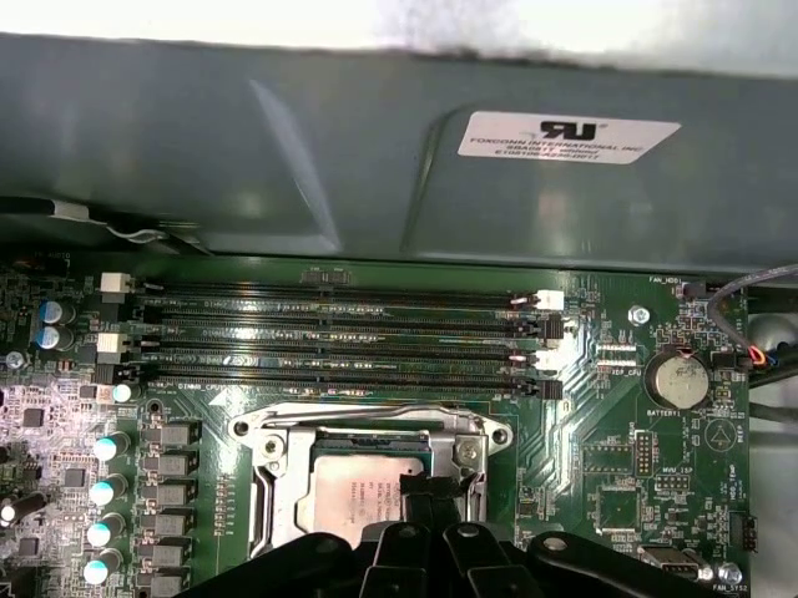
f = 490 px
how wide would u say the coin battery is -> 2.3 centimeters
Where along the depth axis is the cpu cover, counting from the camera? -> 17.4 centimeters
